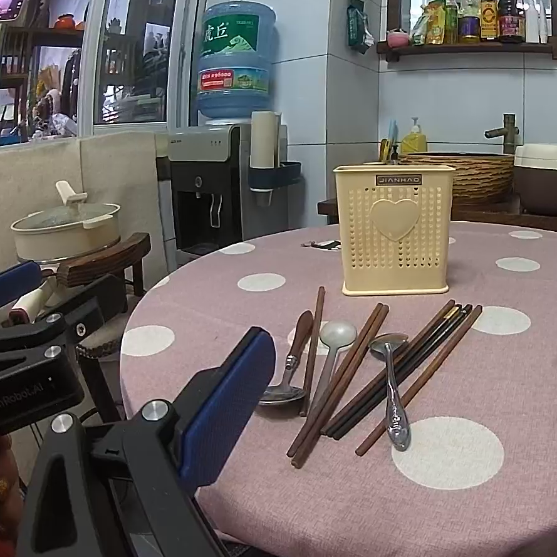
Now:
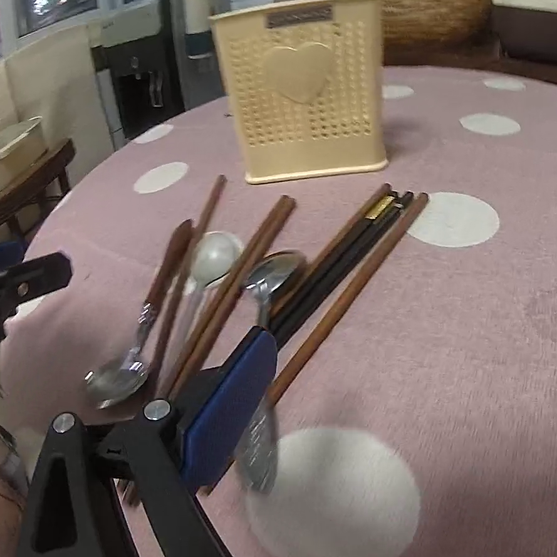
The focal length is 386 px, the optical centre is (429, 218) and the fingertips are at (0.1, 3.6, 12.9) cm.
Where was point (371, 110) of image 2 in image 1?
[441, 250]
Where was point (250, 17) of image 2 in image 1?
[365, 174]
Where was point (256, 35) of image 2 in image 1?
[368, 188]
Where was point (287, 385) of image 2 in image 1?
[410, 399]
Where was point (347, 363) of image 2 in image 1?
[446, 389]
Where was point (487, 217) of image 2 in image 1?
[522, 319]
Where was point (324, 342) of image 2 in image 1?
[430, 379]
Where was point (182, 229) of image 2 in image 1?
[305, 316]
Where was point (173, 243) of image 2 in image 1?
[301, 323]
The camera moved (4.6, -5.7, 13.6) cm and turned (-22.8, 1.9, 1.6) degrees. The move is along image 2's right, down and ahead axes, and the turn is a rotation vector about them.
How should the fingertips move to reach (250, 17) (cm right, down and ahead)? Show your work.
Same point in image 1: (365, 174)
Lens distortion: too large to triangulate
Depth by eye ≈ 24.2 cm
Right of the camera ≈ -13.6 cm
Down from the camera ≈ -15.4 cm
Offset = (right, down, depth) - fingertips = (-13.6, -15.4, 24.2) - (0.1, 3.6, 12.9) = (-13.7, -19.0, 11.3) cm
Would the fingertips close on that exact spot? no
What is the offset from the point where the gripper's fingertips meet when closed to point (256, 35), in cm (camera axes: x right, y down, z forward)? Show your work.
Same point in image 1: (368, 188)
Lens distortion: too large to triangulate
Depth by eye ≈ 25.2 cm
Right of the camera ≈ -13.3 cm
Down from the camera ≈ -14.1 cm
Offset = (right, down, depth) - fingertips = (-13.3, -14.1, 25.2) - (0.1, 3.6, 12.9) = (-13.4, -17.7, 12.3) cm
Would the fingertips close on that exact spot? no
